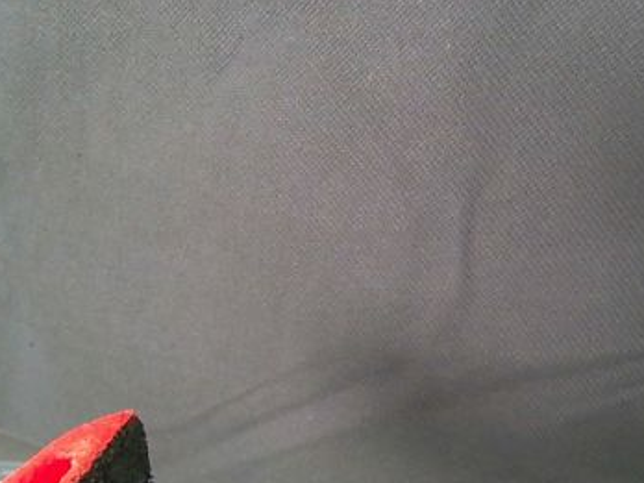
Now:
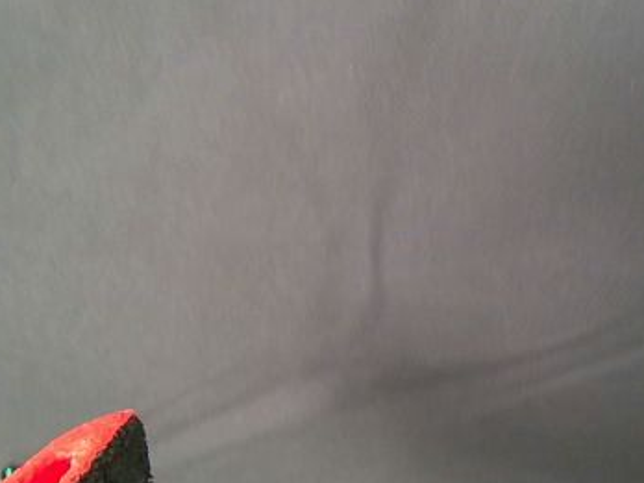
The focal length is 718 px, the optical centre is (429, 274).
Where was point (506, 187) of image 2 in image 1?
[613, 173]
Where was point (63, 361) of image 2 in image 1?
[127, 353]
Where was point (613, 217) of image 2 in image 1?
out of view
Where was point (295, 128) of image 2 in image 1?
[384, 107]
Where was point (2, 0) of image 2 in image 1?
out of view
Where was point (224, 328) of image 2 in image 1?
[299, 321]
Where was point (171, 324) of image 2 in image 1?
[242, 316]
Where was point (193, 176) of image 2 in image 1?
[272, 158]
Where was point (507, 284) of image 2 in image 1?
[609, 277]
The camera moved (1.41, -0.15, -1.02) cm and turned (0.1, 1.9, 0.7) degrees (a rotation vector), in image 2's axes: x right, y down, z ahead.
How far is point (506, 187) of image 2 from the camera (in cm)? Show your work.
Match in image 1: (613, 173)
Lens distortion: small
Corrected for the turn = (613, 173) rotated by (-0.1, -1.9, -0.7) degrees = (587, 173)
Disparity in x = 587 − 506 = 81 px
Pixels from centre = 587 − 429 = 158 px
Depth = (focal length × move right − pixels from centre × move ahead) / disparity = (718 × 1.41 − 158 × (-1.02)) / 81 = (1012.38 − (-161.16)) / 81 = 1173.54 / 81 = 14.5 cm
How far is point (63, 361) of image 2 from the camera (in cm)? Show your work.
Match in image 1: (127, 353)
Lens distortion: small
Corrected for the turn = (127, 353) rotated by (-0.1, -1.9, -0.7) degrees = (100, 359)
Disparity in x = 100 − 63 = 37 px
Pixels from centre = 100 − 429 = -329 px
Depth = (focal length × move right − pixels from centre × move ahead) / disparity = (718 × 1.41 − (-329) × (-1.02)) / 37 = (1012.38 − 335.58) / 37 = 676.8 / 37 = 18.3 cm
